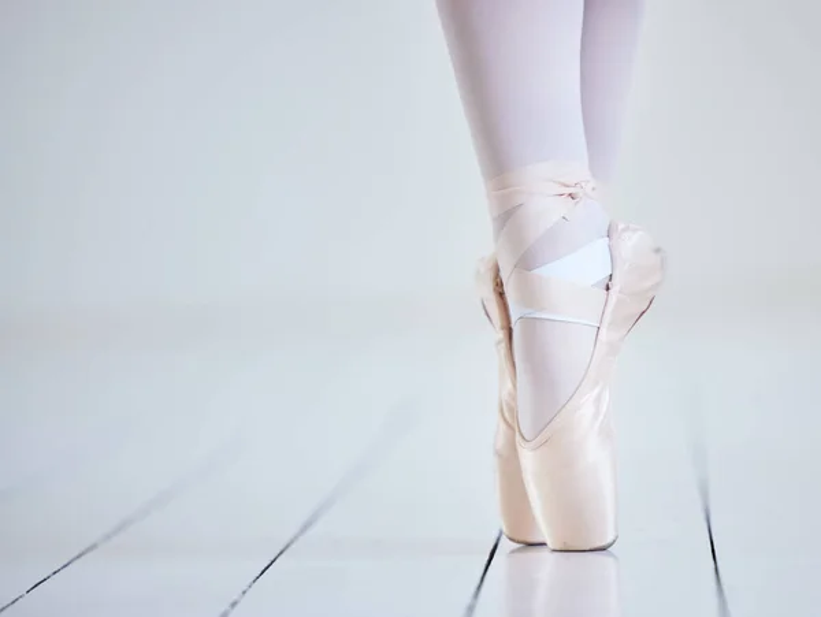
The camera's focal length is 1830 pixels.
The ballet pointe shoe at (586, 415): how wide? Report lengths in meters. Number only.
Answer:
0.08
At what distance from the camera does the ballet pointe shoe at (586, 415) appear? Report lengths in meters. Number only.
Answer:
1.25
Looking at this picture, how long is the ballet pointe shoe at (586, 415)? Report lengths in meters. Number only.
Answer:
0.26
